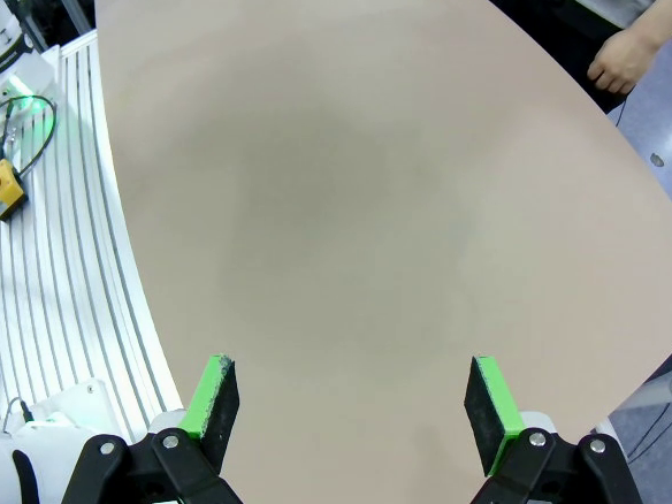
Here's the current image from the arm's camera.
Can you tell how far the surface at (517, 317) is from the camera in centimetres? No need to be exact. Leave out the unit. 36
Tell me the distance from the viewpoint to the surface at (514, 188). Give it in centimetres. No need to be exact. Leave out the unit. 41
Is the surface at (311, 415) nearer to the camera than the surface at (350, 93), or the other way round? surface at (311, 415)
